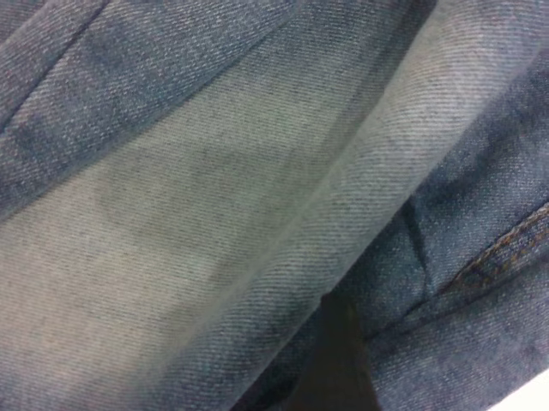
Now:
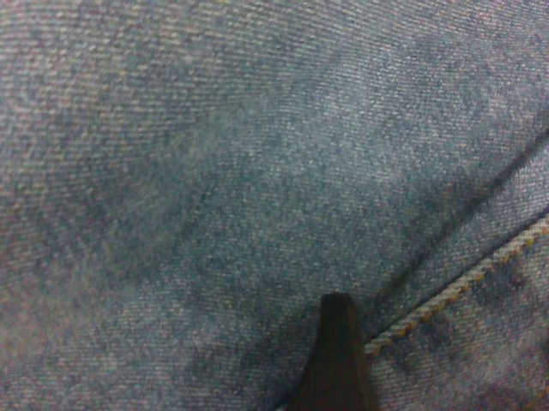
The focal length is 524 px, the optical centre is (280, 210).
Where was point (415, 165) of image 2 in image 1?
out of view
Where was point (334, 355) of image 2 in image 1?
on the gripper
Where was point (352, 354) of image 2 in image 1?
on the gripper
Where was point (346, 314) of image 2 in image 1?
on the gripper
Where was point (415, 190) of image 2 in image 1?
out of view
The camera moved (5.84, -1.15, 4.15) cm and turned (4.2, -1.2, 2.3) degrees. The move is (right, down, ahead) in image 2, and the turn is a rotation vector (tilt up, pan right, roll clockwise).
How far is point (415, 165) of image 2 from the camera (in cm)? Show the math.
Match in image 1: out of view, so can't triangulate
Estimated depth: about 11.8 cm
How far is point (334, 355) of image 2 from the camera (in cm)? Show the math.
Match in image 1: it moves with the camera, so can't triangulate
Estimated depth: about 9.7 cm
